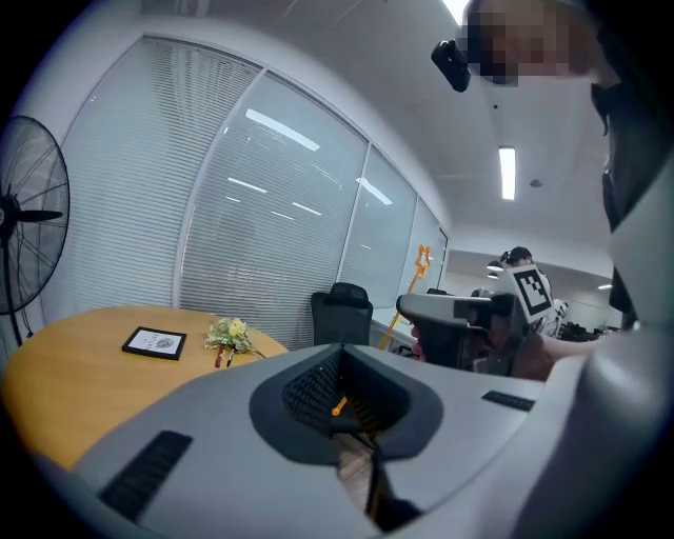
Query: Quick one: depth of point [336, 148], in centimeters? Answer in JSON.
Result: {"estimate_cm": 110}
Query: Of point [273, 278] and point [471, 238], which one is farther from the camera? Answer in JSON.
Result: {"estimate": "point [471, 238]"}
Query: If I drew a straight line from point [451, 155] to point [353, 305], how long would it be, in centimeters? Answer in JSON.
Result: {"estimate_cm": 284}
